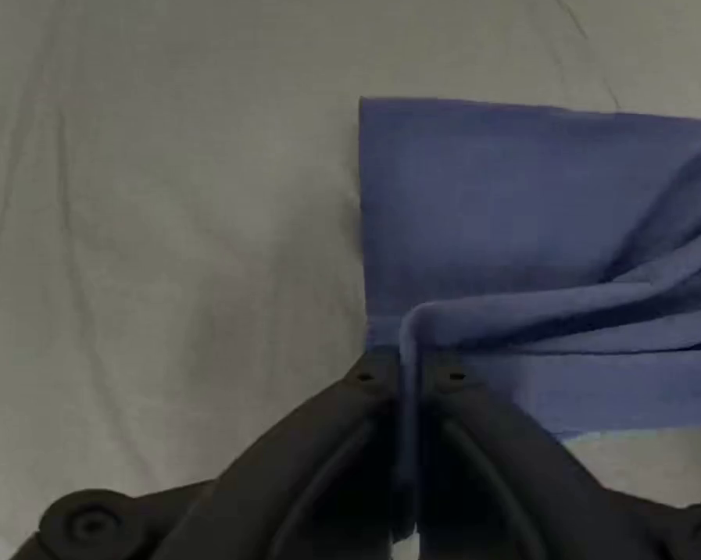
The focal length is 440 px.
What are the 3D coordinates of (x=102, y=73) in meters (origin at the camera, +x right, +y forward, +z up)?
(-0.168, 0.242, 0.123)

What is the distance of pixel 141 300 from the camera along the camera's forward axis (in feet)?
0.623

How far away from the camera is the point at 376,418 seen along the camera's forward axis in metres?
0.089

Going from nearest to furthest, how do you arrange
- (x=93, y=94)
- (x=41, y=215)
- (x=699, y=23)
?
(x=41, y=215) < (x=93, y=94) < (x=699, y=23)

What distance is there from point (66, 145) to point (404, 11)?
0.240m

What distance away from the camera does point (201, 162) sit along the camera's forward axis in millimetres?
217

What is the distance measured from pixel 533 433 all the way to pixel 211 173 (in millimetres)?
191

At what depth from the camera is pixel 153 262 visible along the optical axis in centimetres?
19.7

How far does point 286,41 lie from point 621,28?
0.889ft

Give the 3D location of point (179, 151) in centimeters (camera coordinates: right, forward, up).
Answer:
(-9.3, 22.0, 6.4)

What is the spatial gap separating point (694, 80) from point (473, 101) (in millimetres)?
206

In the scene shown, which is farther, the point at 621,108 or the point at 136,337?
the point at 621,108

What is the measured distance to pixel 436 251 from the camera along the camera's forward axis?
0.198 meters

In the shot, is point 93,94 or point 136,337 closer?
point 136,337

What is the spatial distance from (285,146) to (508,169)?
0.116m

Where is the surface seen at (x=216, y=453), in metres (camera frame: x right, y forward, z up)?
(-0.054, 0.168, -0.071)

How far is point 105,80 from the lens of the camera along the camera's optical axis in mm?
240

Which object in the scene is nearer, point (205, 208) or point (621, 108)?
point (205, 208)

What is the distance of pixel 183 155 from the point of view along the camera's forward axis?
0.716 feet

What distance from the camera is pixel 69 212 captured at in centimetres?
20.5

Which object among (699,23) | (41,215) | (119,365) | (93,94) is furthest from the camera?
(699,23)

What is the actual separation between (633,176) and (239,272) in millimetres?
209

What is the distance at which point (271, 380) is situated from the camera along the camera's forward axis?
179mm
